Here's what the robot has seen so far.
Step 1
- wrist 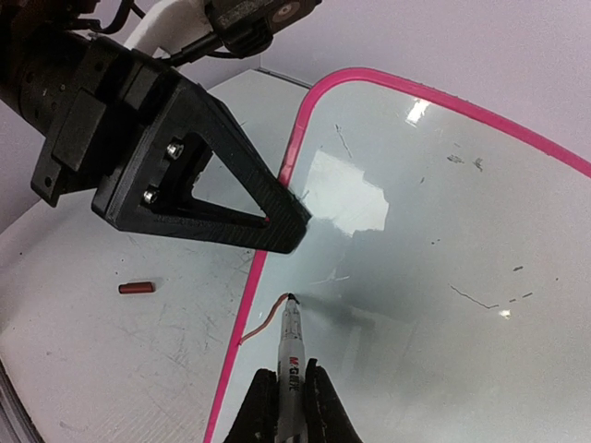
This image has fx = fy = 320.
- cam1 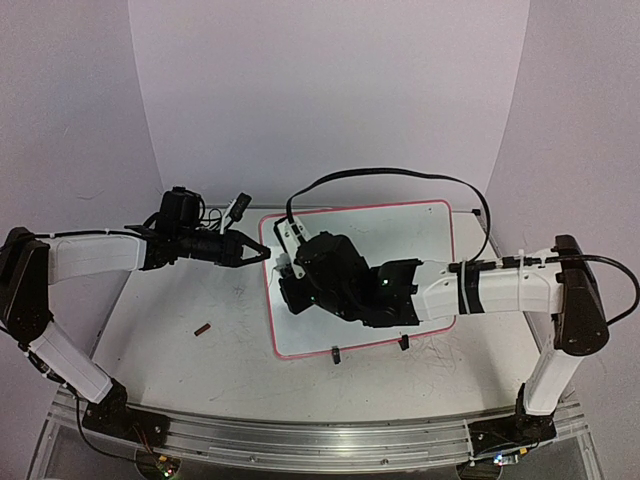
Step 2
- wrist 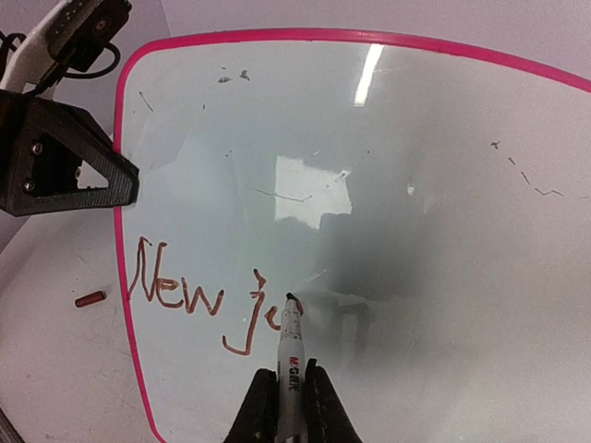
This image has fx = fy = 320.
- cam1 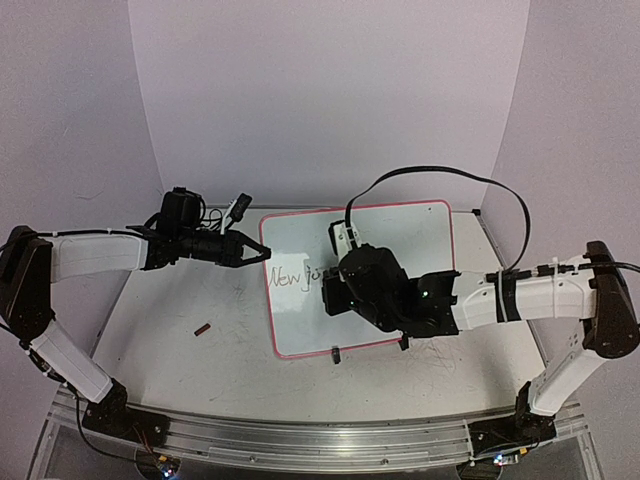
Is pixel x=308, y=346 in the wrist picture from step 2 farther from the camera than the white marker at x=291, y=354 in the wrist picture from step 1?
Yep.
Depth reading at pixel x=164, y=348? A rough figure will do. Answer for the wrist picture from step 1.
Around 0.29 meters.
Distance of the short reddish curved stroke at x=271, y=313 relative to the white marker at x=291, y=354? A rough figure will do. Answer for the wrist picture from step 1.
Around 0.05 meters.
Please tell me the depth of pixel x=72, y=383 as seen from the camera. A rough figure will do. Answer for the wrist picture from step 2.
Around 0.27 meters.
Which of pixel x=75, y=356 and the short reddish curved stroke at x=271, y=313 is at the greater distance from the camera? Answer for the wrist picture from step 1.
Pixel x=75, y=356.
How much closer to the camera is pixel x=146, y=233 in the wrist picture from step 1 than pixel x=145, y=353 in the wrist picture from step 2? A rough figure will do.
0.06 meters.
